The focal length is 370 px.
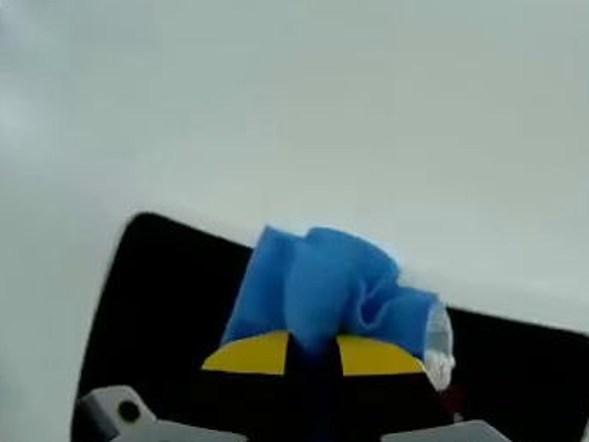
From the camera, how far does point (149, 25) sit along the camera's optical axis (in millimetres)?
217

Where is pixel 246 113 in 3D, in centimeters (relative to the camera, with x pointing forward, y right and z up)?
(17.6, -2.4, 5.3)

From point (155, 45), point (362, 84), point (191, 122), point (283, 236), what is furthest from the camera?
point (155, 45)

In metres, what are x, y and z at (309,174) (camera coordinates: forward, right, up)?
(0.160, 0.007, 0.021)

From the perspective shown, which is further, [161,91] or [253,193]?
[161,91]

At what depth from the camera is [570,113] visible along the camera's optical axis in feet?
0.43

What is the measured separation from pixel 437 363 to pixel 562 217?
8.3 centimetres

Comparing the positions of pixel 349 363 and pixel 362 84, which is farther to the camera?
pixel 362 84

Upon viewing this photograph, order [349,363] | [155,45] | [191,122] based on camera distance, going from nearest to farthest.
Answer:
[349,363] → [191,122] → [155,45]

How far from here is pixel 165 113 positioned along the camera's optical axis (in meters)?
0.19

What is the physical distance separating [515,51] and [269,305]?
0.17 m

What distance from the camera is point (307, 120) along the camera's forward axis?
16.6 cm

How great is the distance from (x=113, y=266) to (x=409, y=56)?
18.3cm

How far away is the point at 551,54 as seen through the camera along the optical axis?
0.14 metres

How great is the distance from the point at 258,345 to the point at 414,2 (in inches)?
7.27

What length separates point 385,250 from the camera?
0.14m

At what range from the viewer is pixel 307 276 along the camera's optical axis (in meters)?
0.11

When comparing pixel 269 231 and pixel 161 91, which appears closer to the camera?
pixel 269 231

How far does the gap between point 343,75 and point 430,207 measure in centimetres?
7.7

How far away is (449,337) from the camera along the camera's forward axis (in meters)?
0.11

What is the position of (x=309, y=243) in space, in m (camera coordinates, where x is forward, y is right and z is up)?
(0.121, 0.005, -0.008)

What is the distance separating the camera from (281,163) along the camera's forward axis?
0.540 feet

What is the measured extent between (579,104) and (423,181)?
0.308ft
